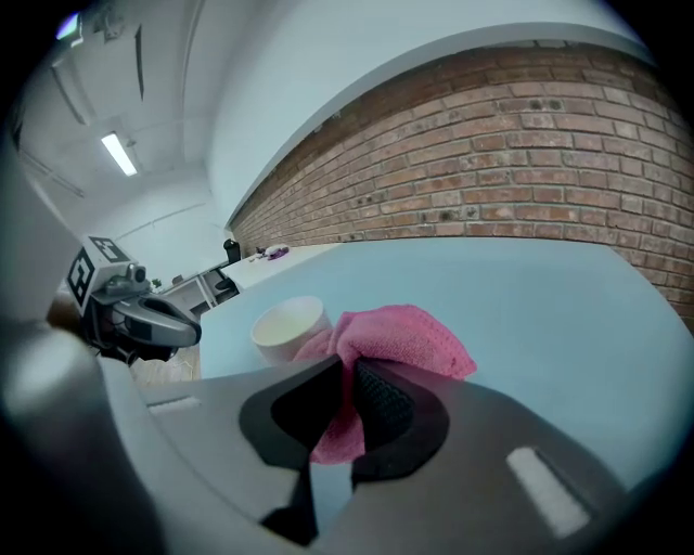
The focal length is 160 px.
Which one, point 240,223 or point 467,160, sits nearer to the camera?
point 467,160

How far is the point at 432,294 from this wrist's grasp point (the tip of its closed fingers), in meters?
0.233

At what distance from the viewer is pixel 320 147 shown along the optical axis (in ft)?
2.403

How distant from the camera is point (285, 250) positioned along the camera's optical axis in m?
1.137

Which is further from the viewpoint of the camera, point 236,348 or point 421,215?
point 421,215

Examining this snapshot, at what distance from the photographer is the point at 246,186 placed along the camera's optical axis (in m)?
1.293

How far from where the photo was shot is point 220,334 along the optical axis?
12.48 inches

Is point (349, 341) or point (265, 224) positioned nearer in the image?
point (349, 341)

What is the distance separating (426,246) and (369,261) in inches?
7.99

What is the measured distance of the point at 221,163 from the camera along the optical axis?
1.585 metres

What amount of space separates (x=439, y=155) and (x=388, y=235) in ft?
1.251

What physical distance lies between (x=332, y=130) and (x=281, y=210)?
2.707 ft

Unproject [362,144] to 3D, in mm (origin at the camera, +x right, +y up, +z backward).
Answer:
(54, 558, -587)

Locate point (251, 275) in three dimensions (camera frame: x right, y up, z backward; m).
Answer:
(-0.521, -0.002, -0.787)

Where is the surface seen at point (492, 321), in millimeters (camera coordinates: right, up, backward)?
(195, -63, -178)

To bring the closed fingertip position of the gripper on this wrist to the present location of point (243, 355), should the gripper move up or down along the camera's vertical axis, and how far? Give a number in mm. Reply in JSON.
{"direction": "down", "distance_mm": 87}

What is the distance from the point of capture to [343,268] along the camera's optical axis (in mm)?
527

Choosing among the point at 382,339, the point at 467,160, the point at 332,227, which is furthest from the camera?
the point at 332,227

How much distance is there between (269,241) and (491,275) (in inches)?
77.01

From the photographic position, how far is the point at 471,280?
0.915 ft

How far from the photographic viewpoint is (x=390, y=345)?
9.2cm

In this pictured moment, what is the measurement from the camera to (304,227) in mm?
1145

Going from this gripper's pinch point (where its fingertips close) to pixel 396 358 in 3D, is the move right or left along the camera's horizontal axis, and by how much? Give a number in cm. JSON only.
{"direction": "right", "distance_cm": 3.5}

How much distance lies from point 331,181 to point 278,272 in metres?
0.543

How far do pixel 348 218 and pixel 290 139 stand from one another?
1.797 ft

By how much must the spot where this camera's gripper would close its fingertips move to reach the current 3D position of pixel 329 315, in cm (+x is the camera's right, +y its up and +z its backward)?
(-3.2, -2.3, -19.5)

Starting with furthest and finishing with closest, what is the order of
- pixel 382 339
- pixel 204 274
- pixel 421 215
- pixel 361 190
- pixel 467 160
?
1. pixel 204 274
2. pixel 361 190
3. pixel 421 215
4. pixel 467 160
5. pixel 382 339
